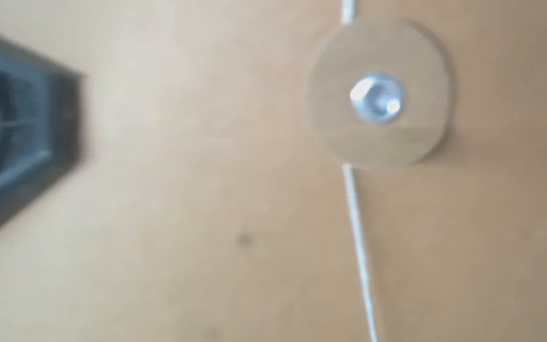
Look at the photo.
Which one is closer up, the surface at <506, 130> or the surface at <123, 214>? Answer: the surface at <506, 130>
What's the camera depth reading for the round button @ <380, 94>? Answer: approximately 3.0 in
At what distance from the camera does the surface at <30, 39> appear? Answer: approximately 3.7 in
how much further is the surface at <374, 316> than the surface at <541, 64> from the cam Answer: approximately 1.0 in
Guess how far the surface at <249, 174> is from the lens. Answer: approximately 3.5 in
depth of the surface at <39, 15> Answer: approximately 3.7 in
